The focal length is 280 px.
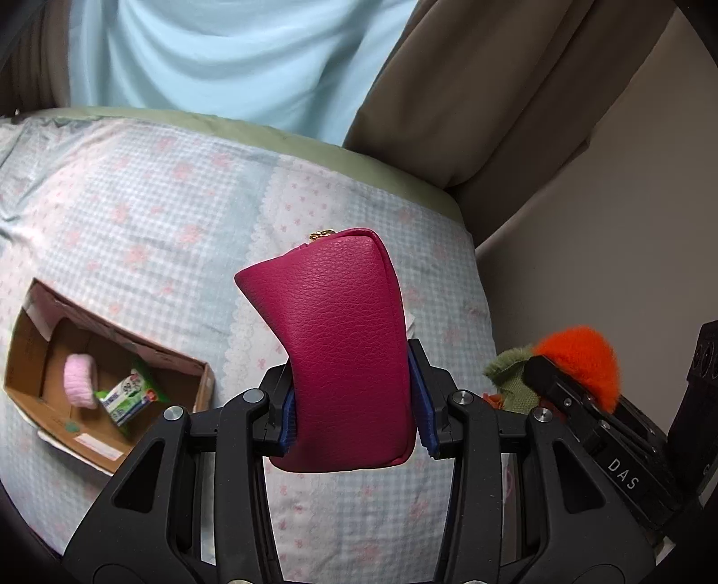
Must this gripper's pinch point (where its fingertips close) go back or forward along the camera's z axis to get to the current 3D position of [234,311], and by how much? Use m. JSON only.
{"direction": "forward", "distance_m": 0.266}

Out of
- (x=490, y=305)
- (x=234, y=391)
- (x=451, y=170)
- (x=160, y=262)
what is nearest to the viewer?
(x=234, y=391)

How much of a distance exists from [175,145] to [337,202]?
41.2cm

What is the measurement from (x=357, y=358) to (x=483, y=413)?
0.044 meters

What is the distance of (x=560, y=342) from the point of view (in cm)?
12.3

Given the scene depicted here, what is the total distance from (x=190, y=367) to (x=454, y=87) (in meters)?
0.755

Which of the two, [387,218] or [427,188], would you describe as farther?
[427,188]

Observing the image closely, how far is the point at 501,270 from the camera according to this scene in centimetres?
80.8

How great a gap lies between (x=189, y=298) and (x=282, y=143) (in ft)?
1.463

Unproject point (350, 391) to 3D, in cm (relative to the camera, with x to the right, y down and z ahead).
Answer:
(-0.3, 3.9, 8.7)

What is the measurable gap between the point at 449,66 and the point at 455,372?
678mm

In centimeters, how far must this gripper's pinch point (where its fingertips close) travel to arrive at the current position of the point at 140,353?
31.0

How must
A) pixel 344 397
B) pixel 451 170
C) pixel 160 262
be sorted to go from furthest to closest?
pixel 451 170 > pixel 160 262 > pixel 344 397

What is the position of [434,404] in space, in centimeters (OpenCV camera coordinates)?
(2.1, 3.7, 7.2)

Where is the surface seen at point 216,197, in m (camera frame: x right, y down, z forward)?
(-0.279, -0.150, 0.474)

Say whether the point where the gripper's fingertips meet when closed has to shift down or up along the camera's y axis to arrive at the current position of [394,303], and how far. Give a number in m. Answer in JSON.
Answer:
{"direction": "up", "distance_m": 0.025}

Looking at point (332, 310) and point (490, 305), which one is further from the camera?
point (490, 305)

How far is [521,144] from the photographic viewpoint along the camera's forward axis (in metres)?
0.621

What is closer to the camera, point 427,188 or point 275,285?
point 275,285

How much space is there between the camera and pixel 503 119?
0.566 metres

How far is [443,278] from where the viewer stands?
60.3 cm

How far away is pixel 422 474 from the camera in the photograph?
1.203 feet

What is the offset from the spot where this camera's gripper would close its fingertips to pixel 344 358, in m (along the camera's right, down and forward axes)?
(-0.005, -0.007, -0.042)

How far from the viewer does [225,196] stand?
0.483 meters

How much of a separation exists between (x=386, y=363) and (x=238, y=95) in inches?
39.25

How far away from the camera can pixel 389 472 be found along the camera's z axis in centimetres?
35.4

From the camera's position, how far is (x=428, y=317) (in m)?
0.535
